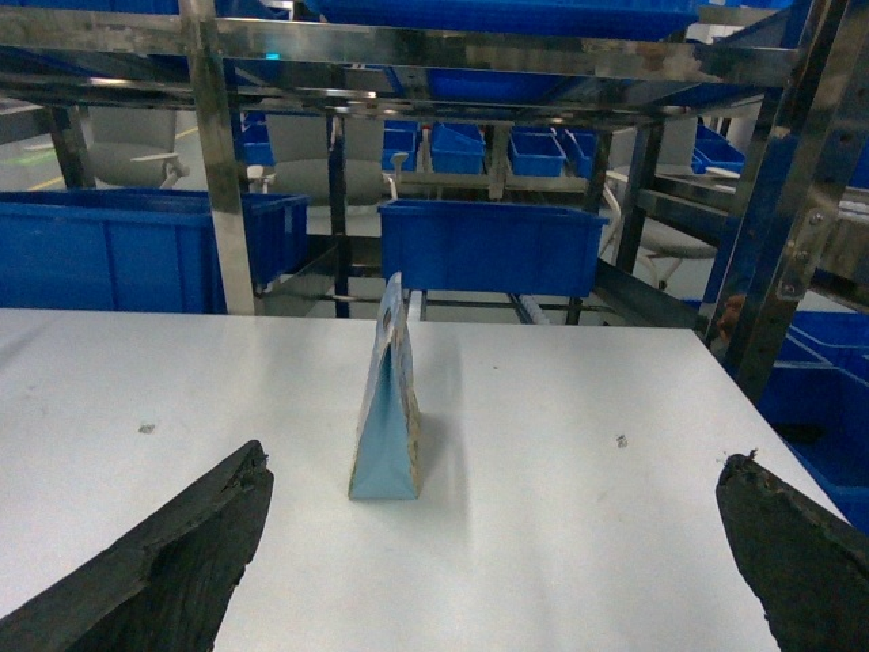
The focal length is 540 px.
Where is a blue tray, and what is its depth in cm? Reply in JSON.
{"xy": [444, 245], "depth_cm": 108.0}
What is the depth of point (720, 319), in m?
0.753
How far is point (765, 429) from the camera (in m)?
0.559
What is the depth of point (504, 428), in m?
0.538
